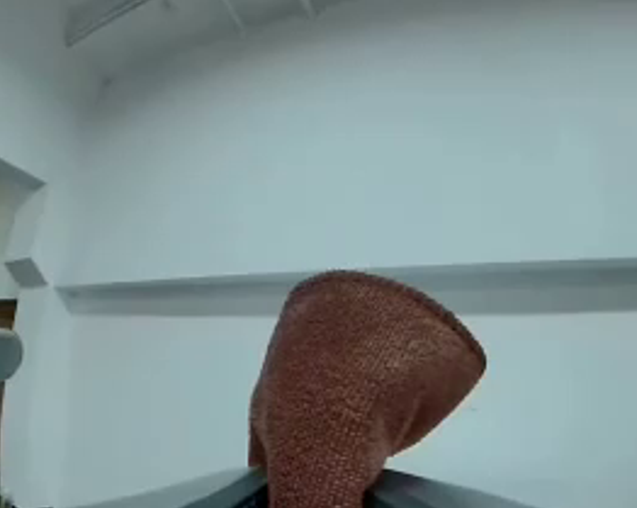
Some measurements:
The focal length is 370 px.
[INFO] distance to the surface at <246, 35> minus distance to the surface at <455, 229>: 0.8 m.
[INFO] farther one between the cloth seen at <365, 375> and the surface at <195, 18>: The surface at <195, 18>.
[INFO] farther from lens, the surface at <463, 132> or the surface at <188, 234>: The surface at <188, 234>.
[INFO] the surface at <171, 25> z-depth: 2.0 m.
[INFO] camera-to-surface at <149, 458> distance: 1.5 m.
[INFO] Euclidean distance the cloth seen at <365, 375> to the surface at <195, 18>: 2.5 m.
